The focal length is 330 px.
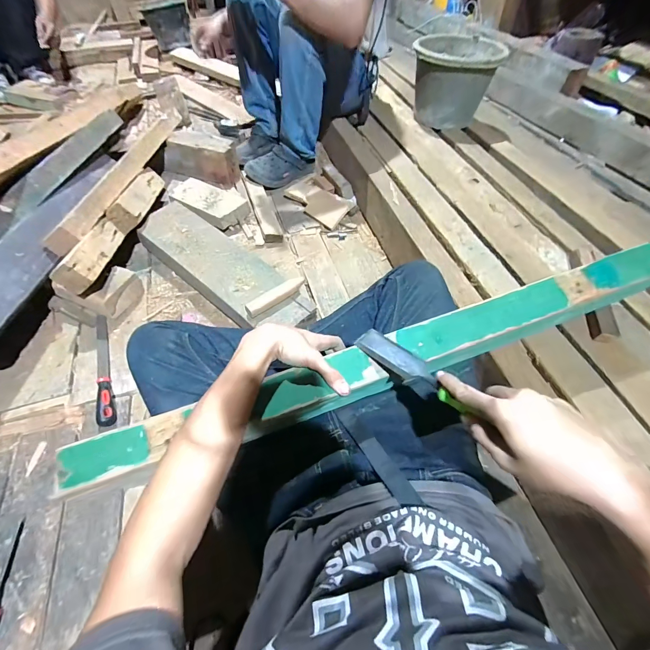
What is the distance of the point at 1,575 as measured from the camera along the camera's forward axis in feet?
1.743

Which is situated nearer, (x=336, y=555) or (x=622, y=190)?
(x=336, y=555)

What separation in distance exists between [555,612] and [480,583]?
0.278 m

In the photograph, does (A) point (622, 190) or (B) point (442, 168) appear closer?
(B) point (442, 168)

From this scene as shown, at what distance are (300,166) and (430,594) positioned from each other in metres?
1.201

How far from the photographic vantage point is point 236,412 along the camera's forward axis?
363 millimetres

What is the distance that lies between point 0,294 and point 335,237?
2.630ft

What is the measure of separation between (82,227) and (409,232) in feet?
2.546

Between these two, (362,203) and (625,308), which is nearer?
(625,308)

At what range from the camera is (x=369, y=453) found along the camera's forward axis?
0.435 m

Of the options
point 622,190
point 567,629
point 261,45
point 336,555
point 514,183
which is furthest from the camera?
point 622,190

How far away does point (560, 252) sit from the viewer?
76.2 cm

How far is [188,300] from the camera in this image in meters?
0.865

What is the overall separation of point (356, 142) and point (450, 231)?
529 millimetres

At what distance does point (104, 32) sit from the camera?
2015 mm

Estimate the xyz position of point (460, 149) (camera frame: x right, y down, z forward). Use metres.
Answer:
(0.439, -0.569, 1.078)

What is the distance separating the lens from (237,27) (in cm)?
102.4

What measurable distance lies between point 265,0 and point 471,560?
1.388m

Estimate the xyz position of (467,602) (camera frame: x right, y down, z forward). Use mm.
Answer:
(123, 240, 287)

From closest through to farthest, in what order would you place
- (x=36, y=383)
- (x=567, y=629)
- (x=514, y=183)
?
1. (x=567, y=629)
2. (x=36, y=383)
3. (x=514, y=183)

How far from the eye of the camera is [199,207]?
3.298 ft

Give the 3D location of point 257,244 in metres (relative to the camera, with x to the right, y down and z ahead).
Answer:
(-0.201, -0.242, 0.991)

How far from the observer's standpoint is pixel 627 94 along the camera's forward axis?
60.76 inches
